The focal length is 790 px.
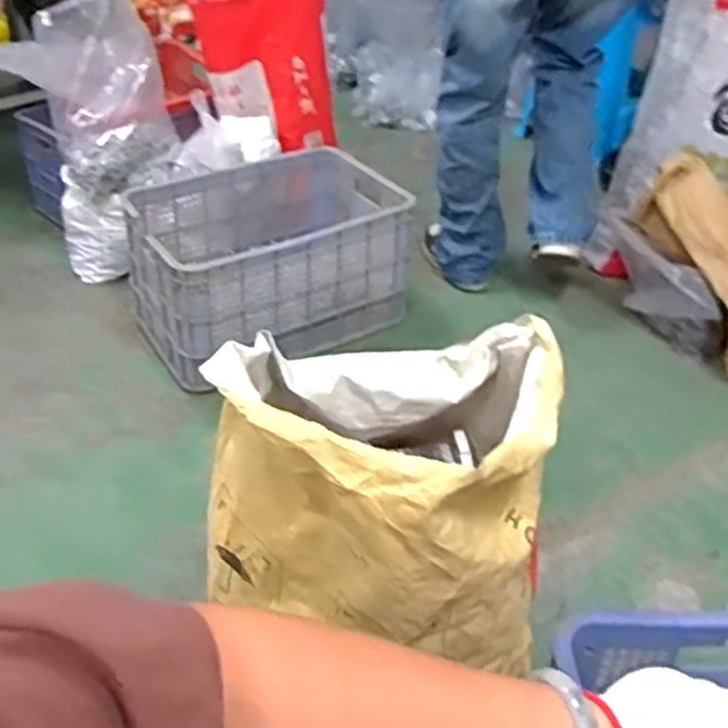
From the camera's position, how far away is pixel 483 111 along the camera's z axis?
1.56 meters

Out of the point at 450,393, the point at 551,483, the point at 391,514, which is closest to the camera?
the point at 391,514

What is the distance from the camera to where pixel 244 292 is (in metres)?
1.37

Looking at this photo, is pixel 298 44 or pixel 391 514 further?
pixel 298 44

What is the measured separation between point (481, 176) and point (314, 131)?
16.15 inches

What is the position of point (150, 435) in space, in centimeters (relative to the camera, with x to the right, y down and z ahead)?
(-39.3, 12.7, 141.4)

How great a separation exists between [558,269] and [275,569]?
1283 millimetres

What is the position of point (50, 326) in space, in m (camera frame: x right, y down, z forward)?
(-0.669, -0.080, 1.601)

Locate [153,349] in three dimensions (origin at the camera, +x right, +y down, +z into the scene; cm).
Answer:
(-42.4, -3.1, 153.5)

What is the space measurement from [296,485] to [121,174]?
1218 millimetres

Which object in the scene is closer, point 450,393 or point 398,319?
point 450,393

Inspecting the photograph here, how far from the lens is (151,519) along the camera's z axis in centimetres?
138.6

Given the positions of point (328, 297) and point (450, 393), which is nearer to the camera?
point (450, 393)

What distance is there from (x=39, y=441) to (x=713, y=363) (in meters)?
1.21

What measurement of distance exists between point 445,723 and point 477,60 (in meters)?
1.35

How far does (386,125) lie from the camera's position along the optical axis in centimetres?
252.4

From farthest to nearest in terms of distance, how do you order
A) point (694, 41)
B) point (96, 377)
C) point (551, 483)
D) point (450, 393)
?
1. point (694, 41)
2. point (96, 377)
3. point (551, 483)
4. point (450, 393)

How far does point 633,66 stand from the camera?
2.12 m

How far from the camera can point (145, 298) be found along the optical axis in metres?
1.52

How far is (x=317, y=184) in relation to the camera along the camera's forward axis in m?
1.67

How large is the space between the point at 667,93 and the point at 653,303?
18.86 inches

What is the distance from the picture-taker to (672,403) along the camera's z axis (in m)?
1.49

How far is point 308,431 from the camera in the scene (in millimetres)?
593
